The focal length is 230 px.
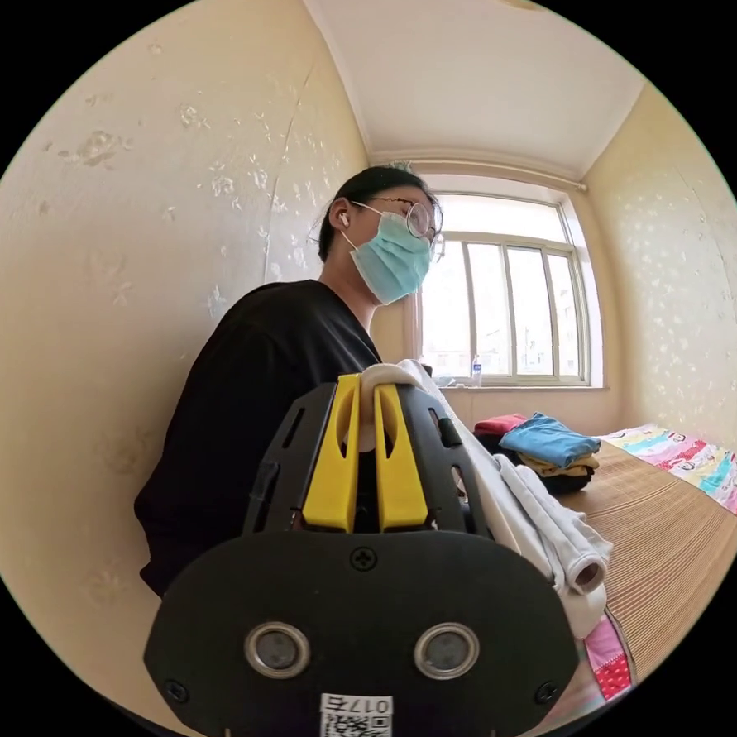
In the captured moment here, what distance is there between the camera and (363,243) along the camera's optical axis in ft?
1.34

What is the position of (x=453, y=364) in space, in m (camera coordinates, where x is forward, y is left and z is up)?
(2.286, -0.871, 0.047)

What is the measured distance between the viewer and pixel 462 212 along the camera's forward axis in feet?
7.55

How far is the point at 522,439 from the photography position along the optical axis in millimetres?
886

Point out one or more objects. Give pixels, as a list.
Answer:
- woven mat (668, 537)
- window (511, 306)

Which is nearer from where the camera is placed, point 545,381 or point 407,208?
point 407,208

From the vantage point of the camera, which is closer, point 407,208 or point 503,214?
point 407,208

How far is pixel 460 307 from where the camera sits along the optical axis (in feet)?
7.52

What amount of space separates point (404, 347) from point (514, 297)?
1.36 meters

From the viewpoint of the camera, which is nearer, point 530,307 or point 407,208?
point 407,208

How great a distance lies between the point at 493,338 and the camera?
87.60 inches

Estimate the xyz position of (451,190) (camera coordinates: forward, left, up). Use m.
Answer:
(2.325, -1.041, 2.218)

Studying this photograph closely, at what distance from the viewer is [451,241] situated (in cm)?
230.9

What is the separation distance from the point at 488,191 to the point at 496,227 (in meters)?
0.53

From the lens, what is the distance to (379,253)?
1.340 ft

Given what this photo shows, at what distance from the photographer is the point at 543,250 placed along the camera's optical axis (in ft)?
6.80

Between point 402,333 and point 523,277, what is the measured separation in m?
1.56

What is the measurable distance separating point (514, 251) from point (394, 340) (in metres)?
1.77
